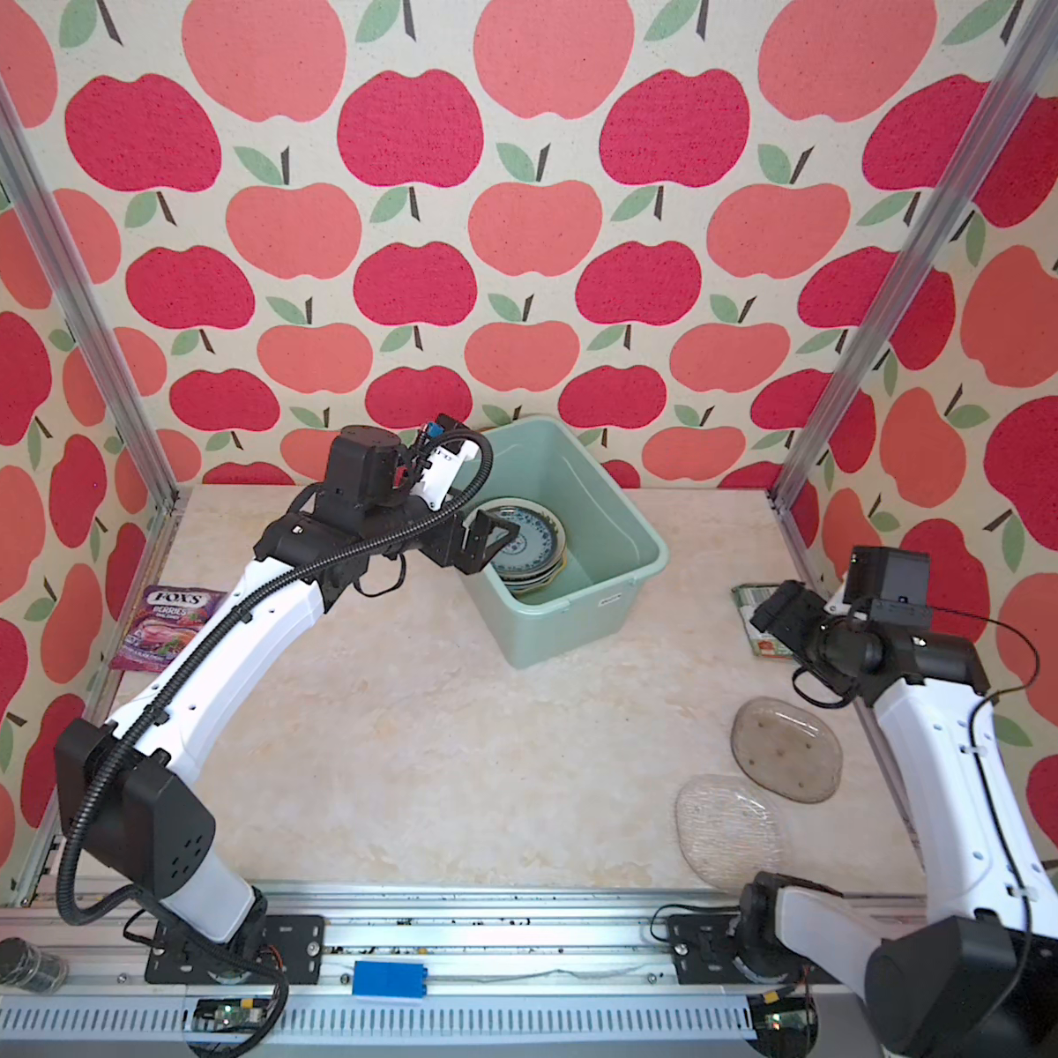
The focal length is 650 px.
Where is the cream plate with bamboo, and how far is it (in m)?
(551, 577), 1.073 m
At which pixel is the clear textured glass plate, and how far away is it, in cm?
(697, 815), 85.4 cm
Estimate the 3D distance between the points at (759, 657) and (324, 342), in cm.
84.7
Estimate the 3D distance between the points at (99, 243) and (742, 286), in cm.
94.0
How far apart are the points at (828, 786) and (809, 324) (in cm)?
68.9
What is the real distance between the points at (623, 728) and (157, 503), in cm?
95.0
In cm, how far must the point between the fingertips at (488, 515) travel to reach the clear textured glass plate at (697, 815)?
49.4
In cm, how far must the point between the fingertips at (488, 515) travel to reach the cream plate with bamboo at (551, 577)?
35.7
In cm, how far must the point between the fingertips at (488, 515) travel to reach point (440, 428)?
14.6
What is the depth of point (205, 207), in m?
0.882
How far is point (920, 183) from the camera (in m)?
0.859
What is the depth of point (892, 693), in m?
0.519
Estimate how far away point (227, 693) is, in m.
0.476
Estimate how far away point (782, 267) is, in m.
0.953
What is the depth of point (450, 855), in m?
0.823
